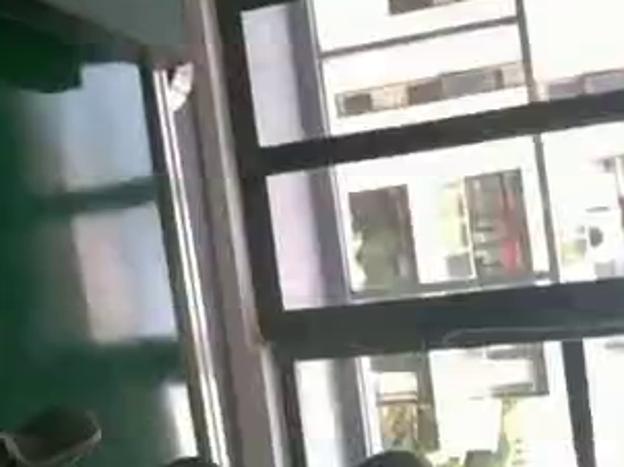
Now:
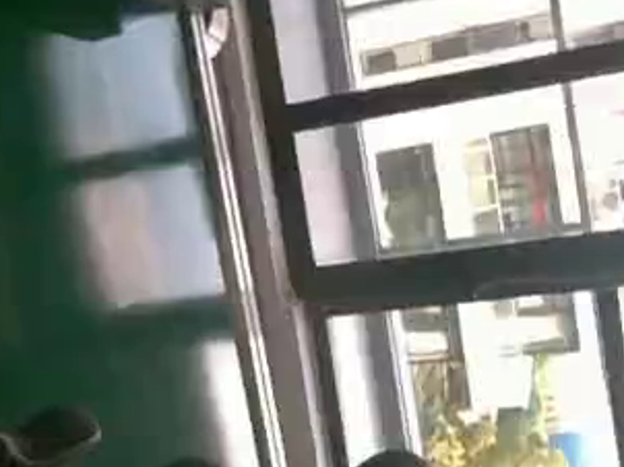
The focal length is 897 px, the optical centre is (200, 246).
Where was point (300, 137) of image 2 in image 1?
[272, 180]
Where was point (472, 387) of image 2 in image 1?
[440, 429]
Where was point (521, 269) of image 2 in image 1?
[488, 318]
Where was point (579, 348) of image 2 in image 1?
[547, 391]
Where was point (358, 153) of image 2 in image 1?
[331, 195]
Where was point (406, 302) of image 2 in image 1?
[372, 348]
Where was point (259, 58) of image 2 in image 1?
[233, 101]
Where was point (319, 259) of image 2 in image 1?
[287, 301]
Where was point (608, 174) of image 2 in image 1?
[578, 221]
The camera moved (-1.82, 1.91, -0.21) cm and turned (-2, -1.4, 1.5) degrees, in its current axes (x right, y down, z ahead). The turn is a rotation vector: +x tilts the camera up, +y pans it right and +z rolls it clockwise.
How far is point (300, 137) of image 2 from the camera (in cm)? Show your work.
Match in image 1: (272, 180)
Lens distortion: small
With the camera's turn undone = (272, 180) rotated by (2, 1.4, -1.5) degrees = (292, 146)
Disparity in y = 146 − 137 = 9 px, too small to triangulate
Depth by eye ≈ 288.8 cm
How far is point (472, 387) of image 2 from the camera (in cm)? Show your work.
Match in image 1: (440, 429)
Lens distortion: small
With the camera's turn undone = (440, 429) rotated by (2, 1.4, -1.5) degrees = (466, 391)
Disparity in x = 466 − 472 = -6 px, too small to triangulate
Depth by eye ≈ 288.7 cm
